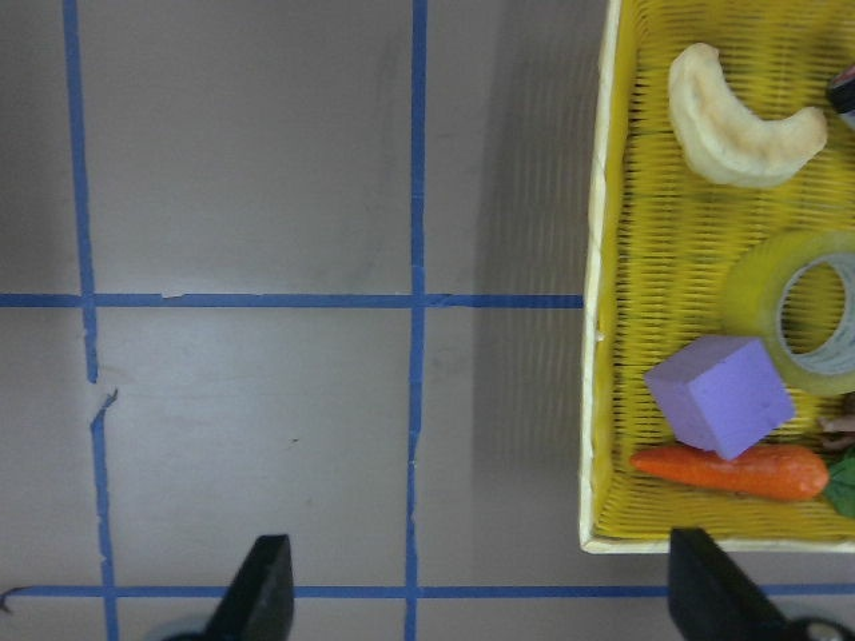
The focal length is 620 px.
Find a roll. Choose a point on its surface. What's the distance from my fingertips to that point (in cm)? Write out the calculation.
Where the fingertips would meet: at (476, 545), depth: about 16.0 cm
Roll: at (758, 286), depth: about 41.8 cm
Ahead = object depth - fingertip depth = 41.8 - 16.0 = 25.8 cm
Right of the fingertips: about 21.0 cm
Down from the fingertips: about -8.2 cm
Total distance = sqrt(ahead^2 + right^2 + down^2) = sqrt(25.8^2 + 21.0^2 + (-8.2)^2) = 34.3 cm
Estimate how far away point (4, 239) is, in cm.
45.1
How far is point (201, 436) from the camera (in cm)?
47.6
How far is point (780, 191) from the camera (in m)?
0.45
